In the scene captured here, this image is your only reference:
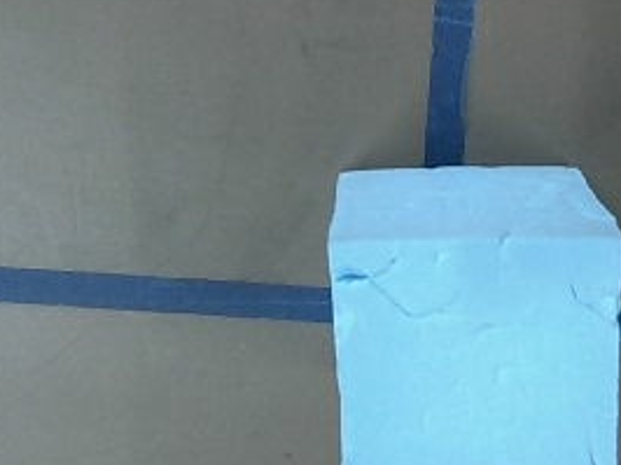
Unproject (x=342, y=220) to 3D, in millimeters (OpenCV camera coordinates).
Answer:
(7, -3, 232)

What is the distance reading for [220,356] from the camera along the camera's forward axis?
292 mm

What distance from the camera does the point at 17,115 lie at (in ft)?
0.903

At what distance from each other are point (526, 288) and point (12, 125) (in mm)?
137

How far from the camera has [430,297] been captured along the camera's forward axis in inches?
8.63

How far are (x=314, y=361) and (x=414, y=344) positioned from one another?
72 mm

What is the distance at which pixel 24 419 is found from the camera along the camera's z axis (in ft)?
0.992

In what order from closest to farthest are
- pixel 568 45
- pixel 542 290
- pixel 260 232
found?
1. pixel 542 290
2. pixel 568 45
3. pixel 260 232

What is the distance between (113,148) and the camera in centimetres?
27.6

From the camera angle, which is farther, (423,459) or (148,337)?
(148,337)

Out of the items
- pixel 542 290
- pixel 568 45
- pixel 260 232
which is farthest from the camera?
pixel 260 232

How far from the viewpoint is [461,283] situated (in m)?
0.218

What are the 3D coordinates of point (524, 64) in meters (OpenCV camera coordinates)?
(0.052, -0.041, 0.261)

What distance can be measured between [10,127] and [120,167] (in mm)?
29

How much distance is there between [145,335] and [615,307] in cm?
12.9

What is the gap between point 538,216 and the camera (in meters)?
0.229

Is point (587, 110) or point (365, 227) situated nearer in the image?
point (365, 227)

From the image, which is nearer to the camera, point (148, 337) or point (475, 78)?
point (475, 78)

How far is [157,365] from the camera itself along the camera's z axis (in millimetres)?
294

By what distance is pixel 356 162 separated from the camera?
0.272m

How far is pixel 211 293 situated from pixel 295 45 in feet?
0.226

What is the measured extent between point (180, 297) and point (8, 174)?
0.053 meters

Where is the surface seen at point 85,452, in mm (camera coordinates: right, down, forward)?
(-60, 59, 304)
